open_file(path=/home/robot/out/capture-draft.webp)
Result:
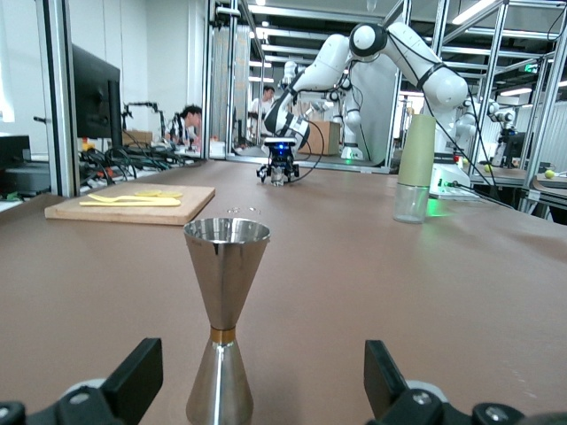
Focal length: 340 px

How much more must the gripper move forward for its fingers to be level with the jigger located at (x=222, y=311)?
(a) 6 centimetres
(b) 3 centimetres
(b)
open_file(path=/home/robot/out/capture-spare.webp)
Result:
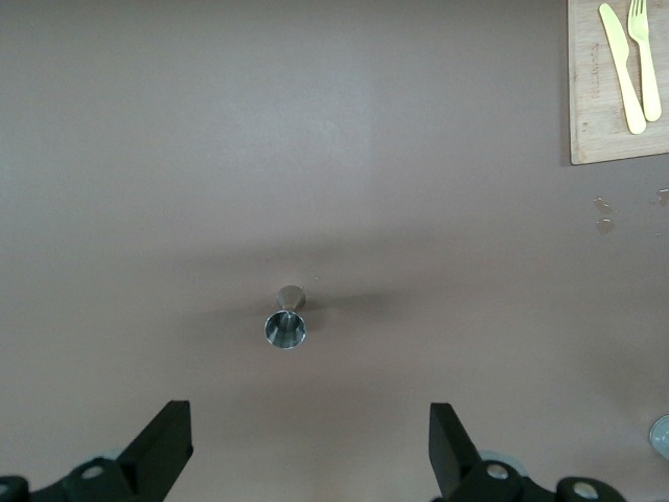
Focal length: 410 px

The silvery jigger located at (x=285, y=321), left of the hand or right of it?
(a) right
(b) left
(b)
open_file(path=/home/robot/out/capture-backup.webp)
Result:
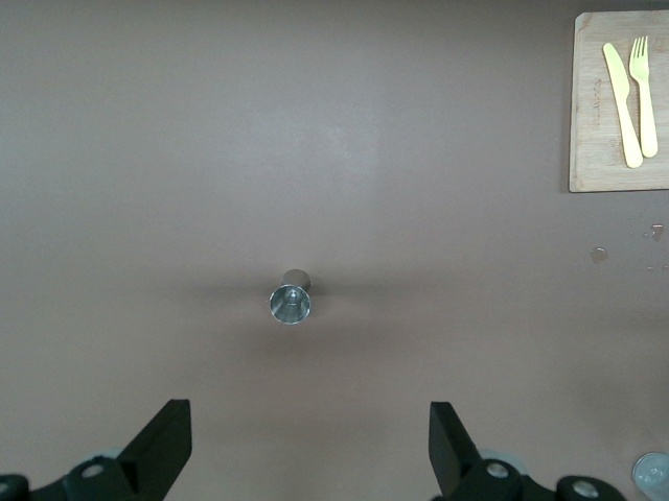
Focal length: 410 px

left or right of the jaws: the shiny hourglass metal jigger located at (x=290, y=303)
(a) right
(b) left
(b)
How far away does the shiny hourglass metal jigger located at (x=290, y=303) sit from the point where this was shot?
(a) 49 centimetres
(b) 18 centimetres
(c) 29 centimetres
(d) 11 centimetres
(a)
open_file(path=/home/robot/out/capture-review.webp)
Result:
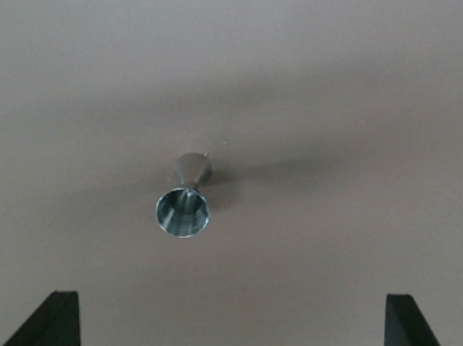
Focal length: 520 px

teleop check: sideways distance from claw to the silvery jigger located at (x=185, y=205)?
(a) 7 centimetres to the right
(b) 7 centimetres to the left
(b)
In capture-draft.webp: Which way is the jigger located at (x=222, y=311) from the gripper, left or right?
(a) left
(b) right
(a)
